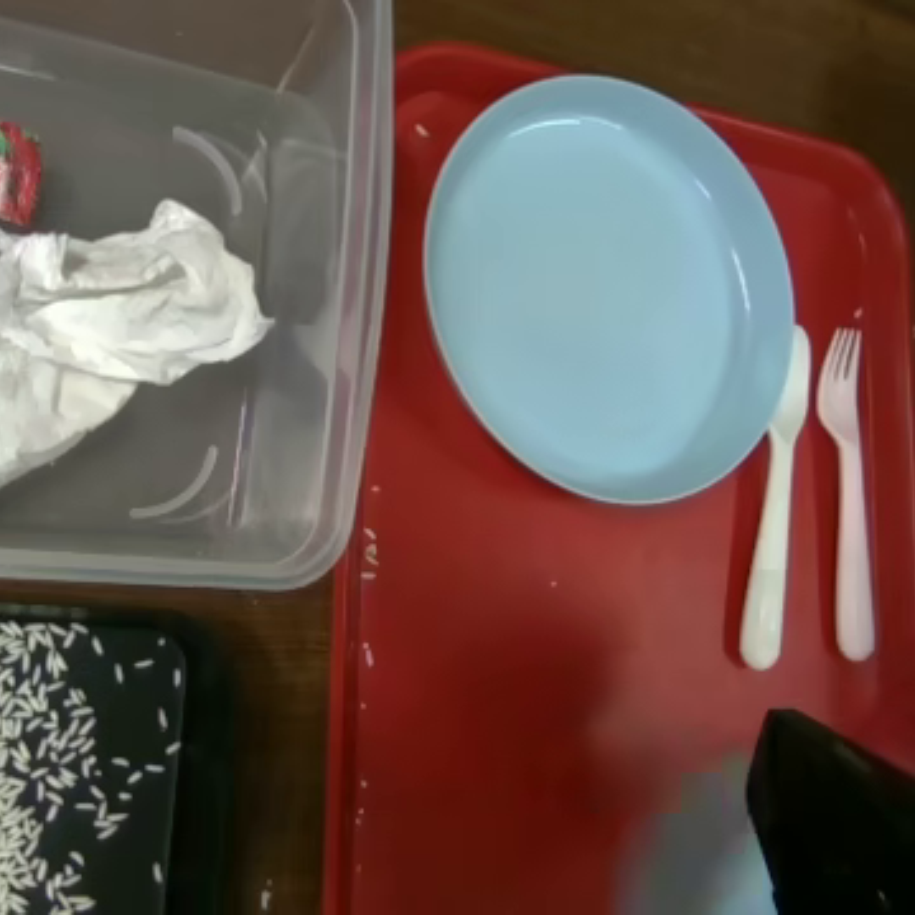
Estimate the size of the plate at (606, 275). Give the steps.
Physical span ≈ 18.3 cm
Edges: (610, 80), (610, 501)
Apparent span = 501 - 80 = 421 px
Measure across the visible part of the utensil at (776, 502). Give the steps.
Physical span ≈ 15.9 cm
Edges: (757, 669), (796, 329)
Apparent span = sqrt((796 - 757)^2 + (669 - 329)^2) = 342 px
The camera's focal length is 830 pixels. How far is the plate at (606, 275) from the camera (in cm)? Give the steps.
Depth = focal length * physical span / apparent span = 830 * 18.3 / 421 = 36.1 cm
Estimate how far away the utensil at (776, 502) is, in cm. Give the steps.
Depth = focal length * physical span / apparent span = 830 * 15.9 / 342 = 38.6 cm
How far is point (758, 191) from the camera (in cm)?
37.4
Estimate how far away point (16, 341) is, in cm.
26.0
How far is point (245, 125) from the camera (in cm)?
31.5
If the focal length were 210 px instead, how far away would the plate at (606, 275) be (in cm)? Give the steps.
Depth = focal length * physical span / apparent span = 210 * 18.3 / 421 = 9.1 cm
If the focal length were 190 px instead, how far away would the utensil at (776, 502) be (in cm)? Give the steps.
Depth = focal length * physical span / apparent span = 190 * 15.9 / 342 = 8.8 cm
